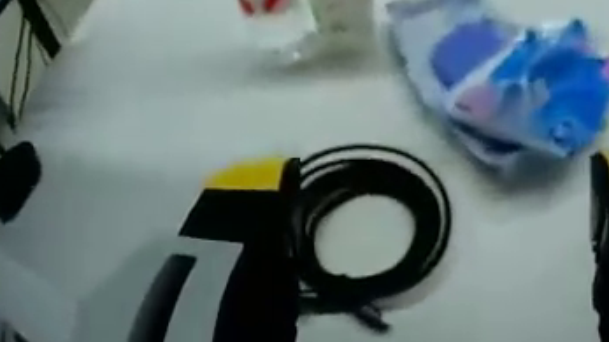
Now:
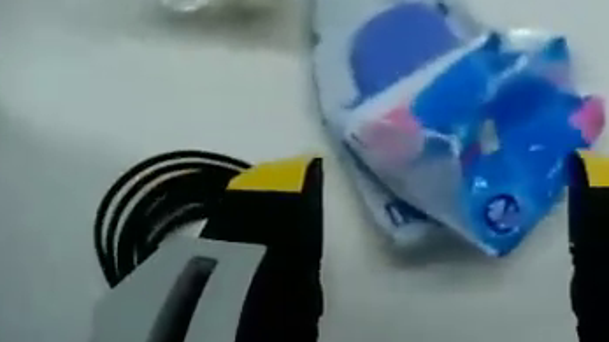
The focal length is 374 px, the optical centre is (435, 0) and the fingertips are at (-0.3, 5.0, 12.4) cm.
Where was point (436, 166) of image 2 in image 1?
[514, 112]
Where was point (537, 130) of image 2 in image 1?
[575, 83]
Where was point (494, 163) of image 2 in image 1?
[550, 107]
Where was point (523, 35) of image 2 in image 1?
[550, 27]
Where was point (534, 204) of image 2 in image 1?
[585, 127]
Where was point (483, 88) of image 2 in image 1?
[531, 61]
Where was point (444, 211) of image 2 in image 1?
[526, 137]
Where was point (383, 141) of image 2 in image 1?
[477, 103]
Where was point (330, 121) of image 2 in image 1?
[432, 107]
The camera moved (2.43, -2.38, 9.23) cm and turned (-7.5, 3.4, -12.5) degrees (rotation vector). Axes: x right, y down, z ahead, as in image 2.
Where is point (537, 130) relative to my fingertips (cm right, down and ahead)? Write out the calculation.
Match in image 1: (575, 83)
Lens distortion: small
With the camera's turn undone = (575, 83) rotated by (7.5, -3.4, 12.5) degrees = (532, 57)
Shift in y = 57 - 130 = -73 px
Pixels from centre = 57 - 0 = 57 px
Depth = (focal length * move down - pixels from centre * move ahead) / shift = (374 * (-2.38) - 57 * 9.23) / (-73) = (-890.12 - 526.11) / (-73) = -1416.23 / (-73) = 19.4 cm
Right of the camera ~ 5.8 cm
Down from the camera ~ 7.3 cm
Offset = (right, down, depth) - fingertips = (5.8, 7.3, 19.4) - (-0.3, 5.0, 12.4) = (6.1, 2.3, 7.0) cm
Would closing now pinch that exact spot? no
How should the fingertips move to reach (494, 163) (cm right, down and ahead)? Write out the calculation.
Match in image 1: (550, 107)
Lens distortion: large, but it has little effect on this depth
With the camera's turn undone = (550, 107) rotated by (7.5, -3.4, 12.5) degrees = (504, 74)
Shift in y = 74 - 163 = -89 px
Pixels from centre = 74 - 0 = 74 px
Depth = (focal length * move down - pixels from centre * move ahead) / shift = (374 * (-2.38) - 74 * 9.23) / (-89) = (-890.12 - 683.02) / (-89) = -1573.14 / (-89) = 17.7 cm
Right of the camera ~ 3.0 cm
Down from the camera ~ 8.3 cm
Offset = (right, down, depth) - fingertips = (3.0, 8.3, 17.7) - (-0.3, 5.0, 12.4) = (3.3, 3.3, 5.3) cm
Would closing now pinch that exact spot? no
